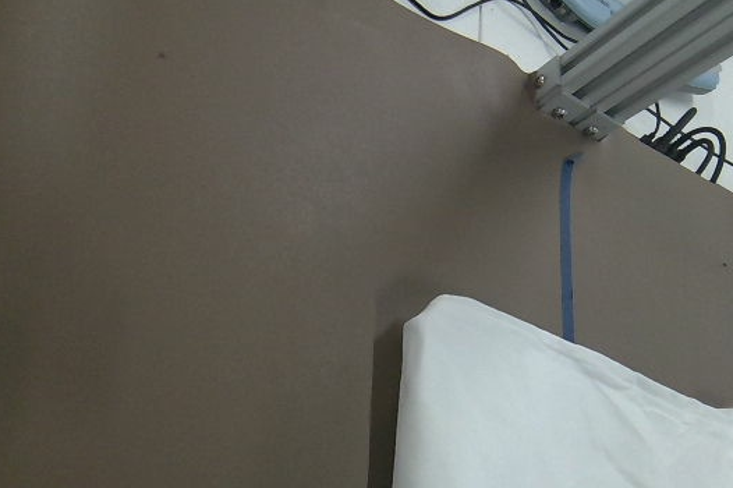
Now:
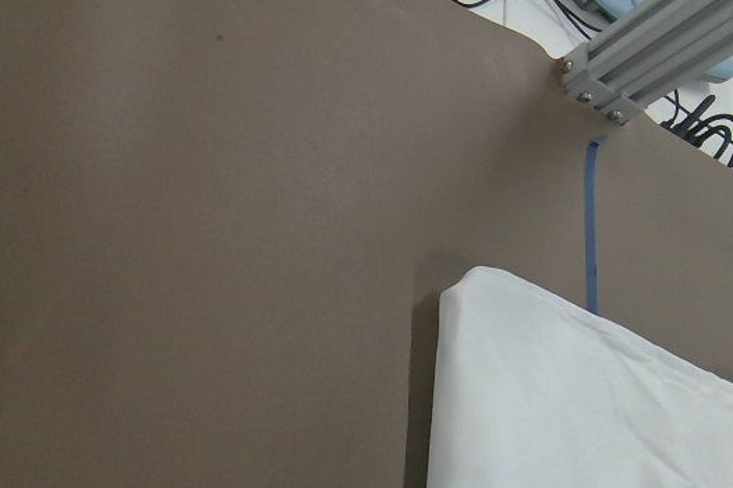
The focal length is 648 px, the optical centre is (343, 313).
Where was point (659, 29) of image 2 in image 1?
[633, 43]
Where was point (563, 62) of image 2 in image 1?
[536, 76]
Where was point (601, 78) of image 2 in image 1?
[575, 93]
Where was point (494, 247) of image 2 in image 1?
[462, 272]
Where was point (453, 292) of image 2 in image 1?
[417, 323]
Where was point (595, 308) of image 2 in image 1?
[571, 333]
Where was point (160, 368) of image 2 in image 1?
[90, 416]
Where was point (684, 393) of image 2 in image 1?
[667, 421]
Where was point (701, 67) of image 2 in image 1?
[682, 79]
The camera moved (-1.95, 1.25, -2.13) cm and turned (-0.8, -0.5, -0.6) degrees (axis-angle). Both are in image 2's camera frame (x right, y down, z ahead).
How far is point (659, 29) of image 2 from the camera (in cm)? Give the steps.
In image 1: (633, 43)
Lens distortion: small
With the camera's turn undone = (633, 43) rotated by (0.8, 0.5, 0.6) degrees = (644, 34)
Disparity in x = 644 − 659 = -15 px
Pixels from centre = 644 − 343 = 301 px
Depth = (focal length × move right − pixels from centre × move ahead) ÷ disparity = (648 × (-1.95) − 301 × (-2.13)) ÷ (-15) = (-1263.6 − (-641.13)) ÷ (-15) = -622.47 ÷ (-15) = 41.5 cm
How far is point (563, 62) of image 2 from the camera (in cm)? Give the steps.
In image 1: (536, 76)
Lens distortion: small
With the camera's turn undone = (536, 76) rotated by (0.8, 0.5, 0.6) degrees = (546, 67)
Disparity in x = 546 − 563 = -17 px
Pixels from centre = 546 − 343 = 203 px
Depth = (focal length × move right − pixels from centre × move ahead) ÷ disparity = (648 × (-1.95) − 203 × (-2.13)) ÷ (-17) = (-1263.6 − (-432.39)) ÷ (-17) = -831.21 ÷ (-17) = 48.9 cm
